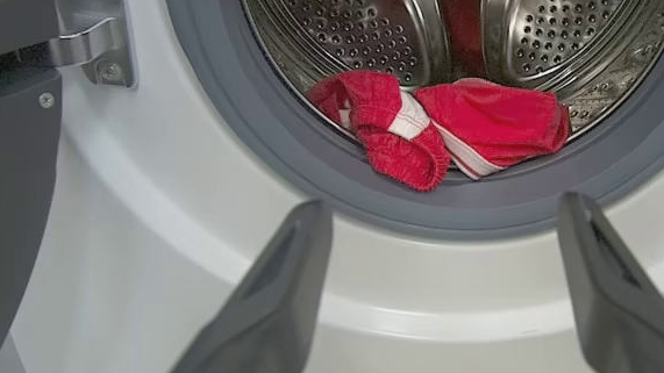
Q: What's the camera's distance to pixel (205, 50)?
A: 32.4cm.
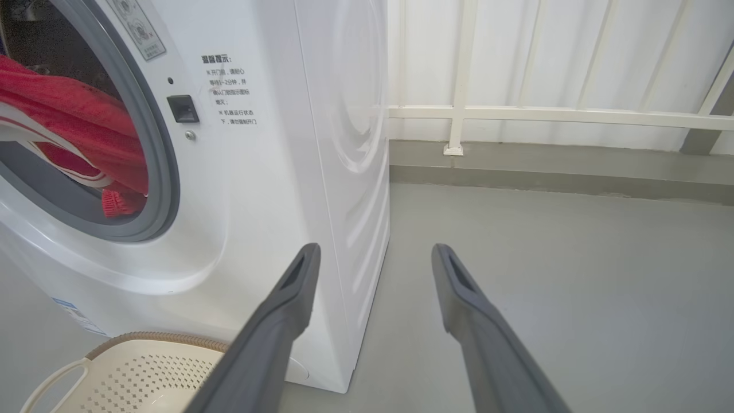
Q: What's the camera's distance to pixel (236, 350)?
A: 6.1cm.
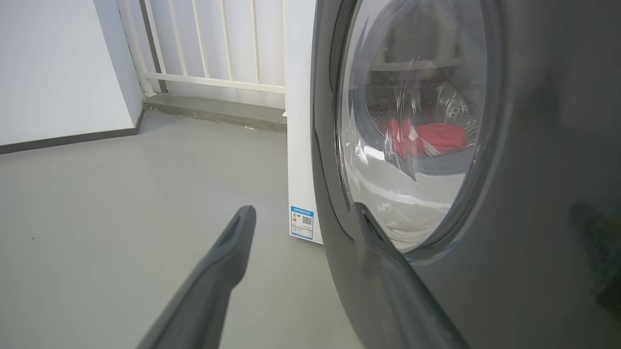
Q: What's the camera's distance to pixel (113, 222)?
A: 72.6cm.
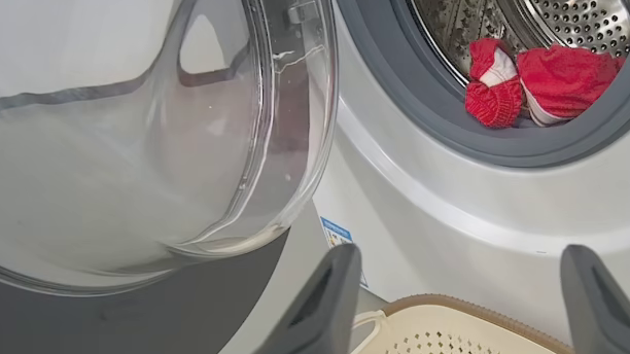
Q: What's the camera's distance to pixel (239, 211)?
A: 30.7cm.
